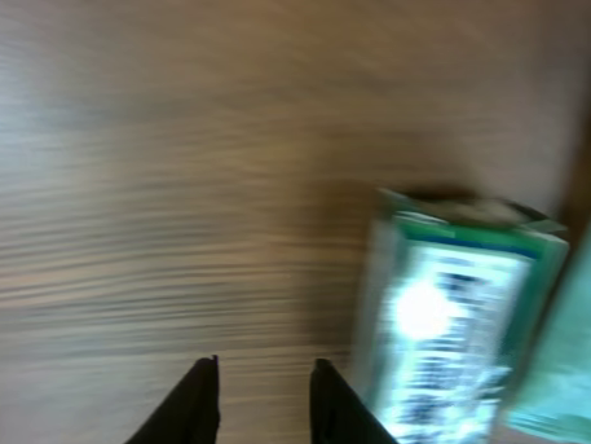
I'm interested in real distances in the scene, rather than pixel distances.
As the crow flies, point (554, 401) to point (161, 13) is 14 cm.
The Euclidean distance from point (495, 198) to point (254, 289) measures 7 cm.
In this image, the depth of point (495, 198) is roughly 11 cm.
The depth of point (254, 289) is 12 cm.
